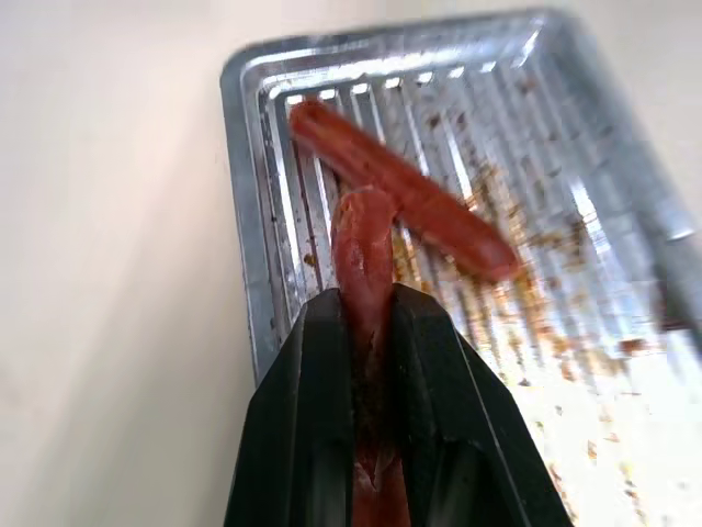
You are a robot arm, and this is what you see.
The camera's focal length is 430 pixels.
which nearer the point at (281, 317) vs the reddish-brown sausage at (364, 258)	reddish-brown sausage at (364, 258)
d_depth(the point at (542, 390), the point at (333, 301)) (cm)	4.1
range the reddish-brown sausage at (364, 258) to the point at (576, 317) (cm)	8.8
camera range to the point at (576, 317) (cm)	13.7
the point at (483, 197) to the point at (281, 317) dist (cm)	8.1
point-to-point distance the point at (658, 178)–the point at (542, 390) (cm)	8.5
